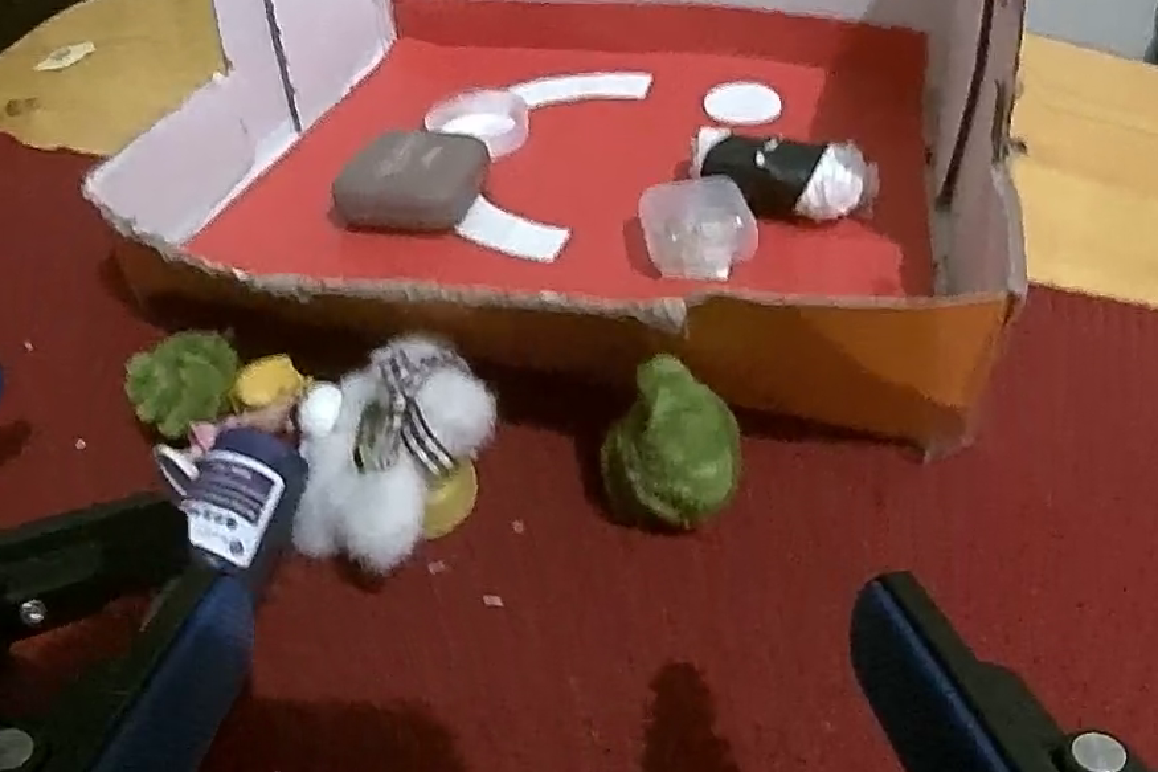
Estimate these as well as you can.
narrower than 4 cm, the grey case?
no
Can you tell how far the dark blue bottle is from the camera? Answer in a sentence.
The camera is separated from the dark blue bottle by 17.7 cm.
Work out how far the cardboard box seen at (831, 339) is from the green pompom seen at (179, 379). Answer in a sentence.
The Euclidean distance from the cardboard box to the green pompom measures 16.8 cm.
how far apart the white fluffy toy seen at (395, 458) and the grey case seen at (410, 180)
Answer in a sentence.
The distance from the white fluffy toy to the grey case is 12.6 cm.
